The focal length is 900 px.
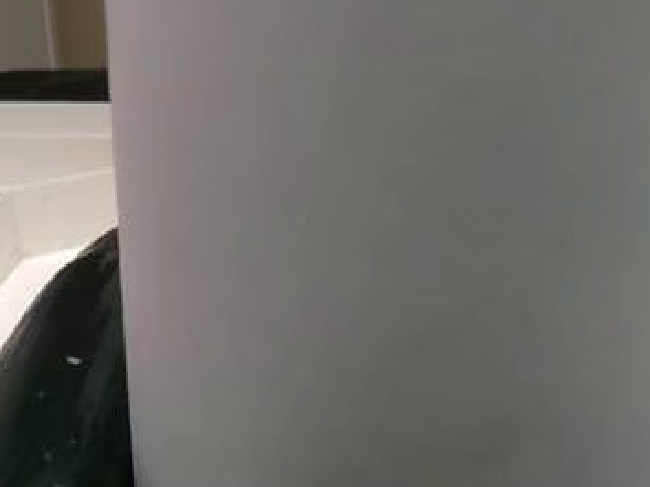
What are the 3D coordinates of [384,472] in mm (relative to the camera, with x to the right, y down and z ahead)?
(3, 13, 55)

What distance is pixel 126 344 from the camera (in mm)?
60

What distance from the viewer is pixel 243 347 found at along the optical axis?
2.11 inches

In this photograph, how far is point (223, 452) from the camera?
0.184 ft

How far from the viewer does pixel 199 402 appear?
0.056 meters

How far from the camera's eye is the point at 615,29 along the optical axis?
2.04 inches

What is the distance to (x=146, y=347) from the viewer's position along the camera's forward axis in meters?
0.058

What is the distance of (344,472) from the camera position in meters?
0.055

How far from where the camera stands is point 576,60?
52 millimetres

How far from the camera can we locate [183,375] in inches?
2.19
